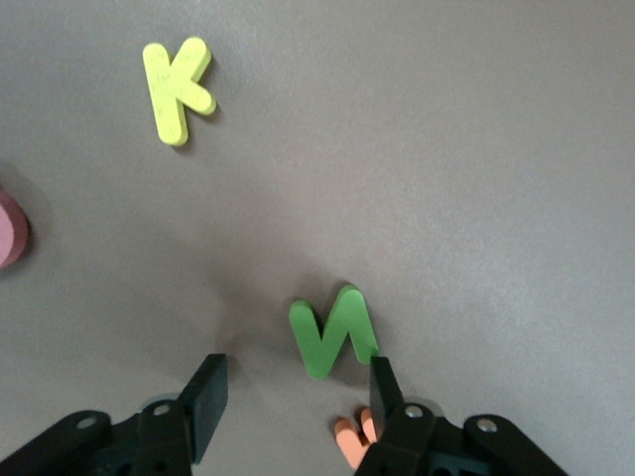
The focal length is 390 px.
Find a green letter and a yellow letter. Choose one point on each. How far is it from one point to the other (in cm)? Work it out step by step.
Green letter: at (333, 332), depth ~ 14.8 cm
Yellow letter: at (177, 90), depth ~ 13.2 cm
Gap across the image ~ 10.3 cm
Depth gap = 14.8 - 13.2 = 1.6 cm
Straight-line distance = sqrt(gap across the image**2 + depth gap**2) = sqrt(10.3**2 + 1.6**2) = 10.4 cm
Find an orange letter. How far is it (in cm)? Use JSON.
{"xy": [352, 440], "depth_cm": 15.6}
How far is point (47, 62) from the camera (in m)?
0.136
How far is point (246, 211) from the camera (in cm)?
14.7
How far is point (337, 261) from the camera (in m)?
0.152
